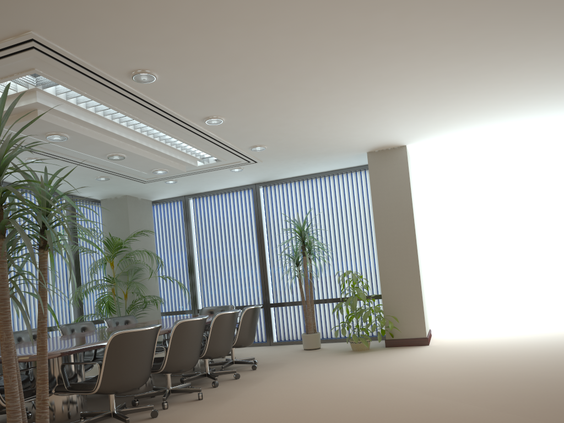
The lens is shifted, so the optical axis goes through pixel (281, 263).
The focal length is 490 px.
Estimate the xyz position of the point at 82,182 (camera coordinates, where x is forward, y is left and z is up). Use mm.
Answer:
(7769, 3194, 1298)

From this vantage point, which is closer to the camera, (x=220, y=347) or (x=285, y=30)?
(x=285, y=30)

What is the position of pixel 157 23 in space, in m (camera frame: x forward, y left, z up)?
(3.47, 0.89, 1.71)

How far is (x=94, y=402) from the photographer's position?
5.38 meters

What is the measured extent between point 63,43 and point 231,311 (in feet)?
10.5

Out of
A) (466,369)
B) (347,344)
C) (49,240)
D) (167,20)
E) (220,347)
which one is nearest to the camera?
(49,240)

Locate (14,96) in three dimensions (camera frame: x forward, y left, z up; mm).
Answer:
(4417, 2432, 1519)

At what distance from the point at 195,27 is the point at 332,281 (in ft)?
19.0

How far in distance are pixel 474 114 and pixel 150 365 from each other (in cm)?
495

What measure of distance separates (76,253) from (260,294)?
337cm

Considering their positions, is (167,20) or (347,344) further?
(347,344)

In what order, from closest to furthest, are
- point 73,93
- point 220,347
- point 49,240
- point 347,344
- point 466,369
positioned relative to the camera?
point 49,240, point 73,93, point 466,369, point 220,347, point 347,344

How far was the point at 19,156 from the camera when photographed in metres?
6.18

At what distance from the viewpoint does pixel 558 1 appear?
3.68m

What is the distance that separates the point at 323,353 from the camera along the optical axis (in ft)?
24.5

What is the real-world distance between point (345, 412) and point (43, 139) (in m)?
4.09

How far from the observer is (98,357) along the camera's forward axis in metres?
6.12

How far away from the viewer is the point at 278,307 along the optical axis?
9079 millimetres

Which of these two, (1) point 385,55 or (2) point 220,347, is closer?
(1) point 385,55

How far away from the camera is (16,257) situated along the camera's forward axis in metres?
2.16

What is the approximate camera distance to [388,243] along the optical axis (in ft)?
24.5

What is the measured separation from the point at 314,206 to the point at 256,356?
2952 mm

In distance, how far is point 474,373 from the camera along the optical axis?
5.05m
